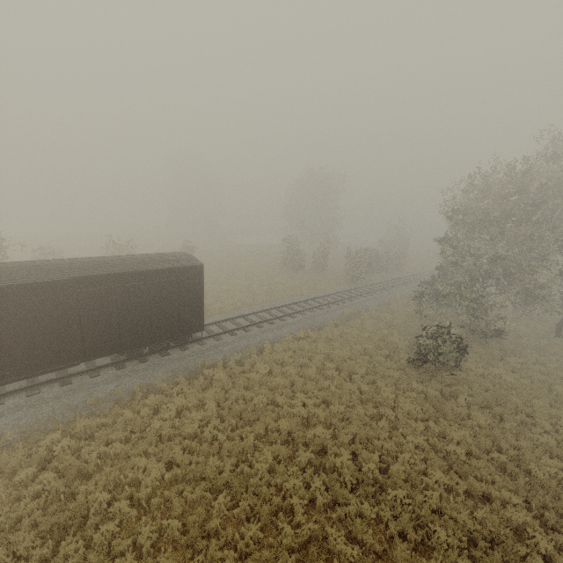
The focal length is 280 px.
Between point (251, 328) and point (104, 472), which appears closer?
point (104, 472)

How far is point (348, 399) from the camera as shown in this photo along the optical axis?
1312 cm

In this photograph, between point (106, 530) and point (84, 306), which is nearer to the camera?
point (106, 530)

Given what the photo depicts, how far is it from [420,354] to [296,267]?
21.5 meters

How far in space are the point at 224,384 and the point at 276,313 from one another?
8.53 metres

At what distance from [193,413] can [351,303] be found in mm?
17016

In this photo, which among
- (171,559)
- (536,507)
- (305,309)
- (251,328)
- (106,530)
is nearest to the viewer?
(171,559)

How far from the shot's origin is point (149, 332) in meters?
13.2

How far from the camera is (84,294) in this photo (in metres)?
11.0

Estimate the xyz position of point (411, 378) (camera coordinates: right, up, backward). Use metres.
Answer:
(6.65, -4.98, -14.43)

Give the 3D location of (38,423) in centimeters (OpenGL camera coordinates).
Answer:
(-879, -513, -1017)

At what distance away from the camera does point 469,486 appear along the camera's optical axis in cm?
928

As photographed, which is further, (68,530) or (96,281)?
(96,281)

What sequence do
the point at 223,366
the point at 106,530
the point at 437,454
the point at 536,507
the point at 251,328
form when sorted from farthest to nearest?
the point at 251,328 → the point at 223,366 → the point at 437,454 → the point at 536,507 → the point at 106,530

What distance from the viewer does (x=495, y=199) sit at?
56.3 feet

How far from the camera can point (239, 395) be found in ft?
41.5

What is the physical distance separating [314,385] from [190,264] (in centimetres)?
853

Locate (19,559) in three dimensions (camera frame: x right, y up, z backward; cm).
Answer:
(-633, -673, -681)

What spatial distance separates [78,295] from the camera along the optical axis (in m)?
10.9

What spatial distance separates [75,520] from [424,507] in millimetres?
9756

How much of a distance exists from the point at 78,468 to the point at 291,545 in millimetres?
6580
